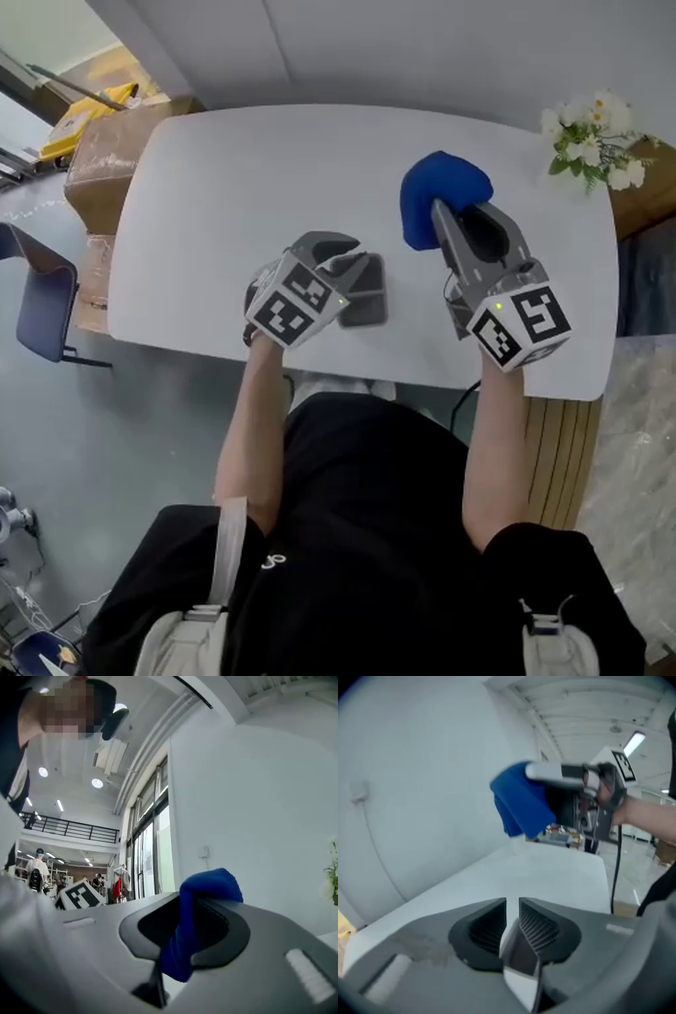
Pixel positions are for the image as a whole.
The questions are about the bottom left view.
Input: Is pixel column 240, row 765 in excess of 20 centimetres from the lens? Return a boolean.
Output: True
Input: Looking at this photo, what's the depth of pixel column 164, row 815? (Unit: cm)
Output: 197.8 centimetres.
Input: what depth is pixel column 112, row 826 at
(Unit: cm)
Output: 542.4 centimetres.
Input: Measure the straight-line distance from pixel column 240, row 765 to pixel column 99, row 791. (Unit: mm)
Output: 6154 millimetres.
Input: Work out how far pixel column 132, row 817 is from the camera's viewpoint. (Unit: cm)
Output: 458.7 centimetres.
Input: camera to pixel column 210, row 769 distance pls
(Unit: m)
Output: 0.719 metres.
